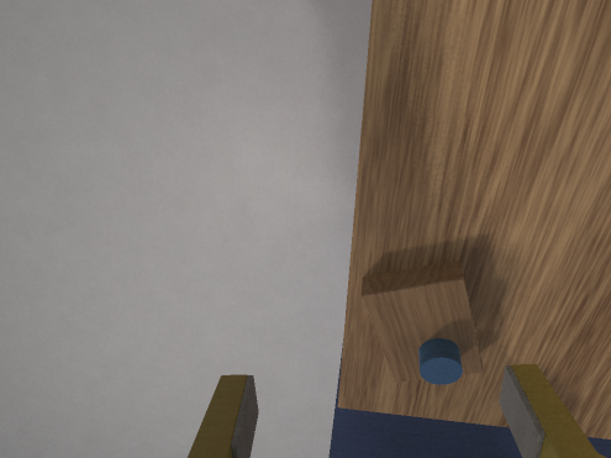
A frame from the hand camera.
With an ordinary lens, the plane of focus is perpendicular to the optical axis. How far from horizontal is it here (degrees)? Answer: 36°.
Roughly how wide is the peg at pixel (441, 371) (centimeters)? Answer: 2 cm.
